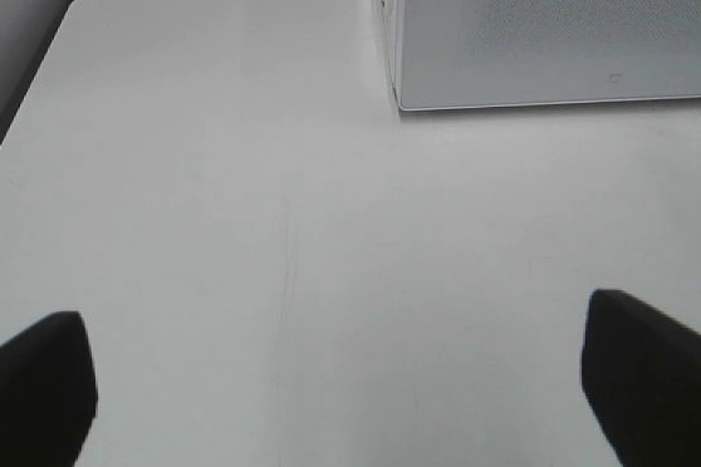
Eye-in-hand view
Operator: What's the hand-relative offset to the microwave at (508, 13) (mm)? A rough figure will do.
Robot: Right by 128 millimetres, up by 34 millimetres, forward by 373 millimetres.
